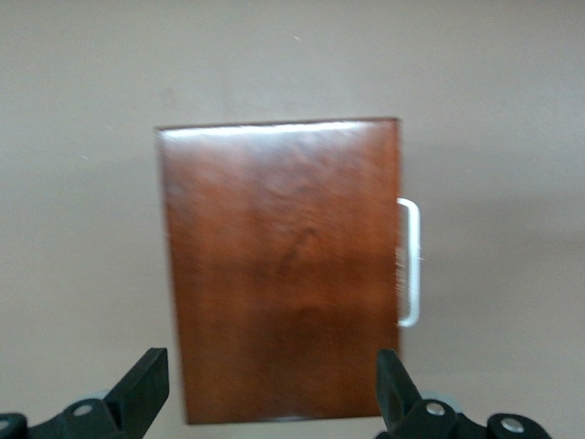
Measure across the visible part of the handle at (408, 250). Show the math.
Physical size ≈ 22.4 cm
Endpoints: (408, 199), (410, 326)
Size in pixels = √((410 - 408)² + (326 - 199)²) = 127 px
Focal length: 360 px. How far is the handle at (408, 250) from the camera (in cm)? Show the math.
Depth = focal length · physical size / size in pixels = 360 · 22.4 / 127 = 63.5 cm
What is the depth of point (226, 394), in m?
0.412
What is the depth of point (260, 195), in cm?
38.1
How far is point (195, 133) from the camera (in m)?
0.371
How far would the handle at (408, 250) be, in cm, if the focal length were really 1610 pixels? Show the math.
Depth = focal length · physical size / size in pixels = 1610 · 22.4 / 127 = 284.0 cm
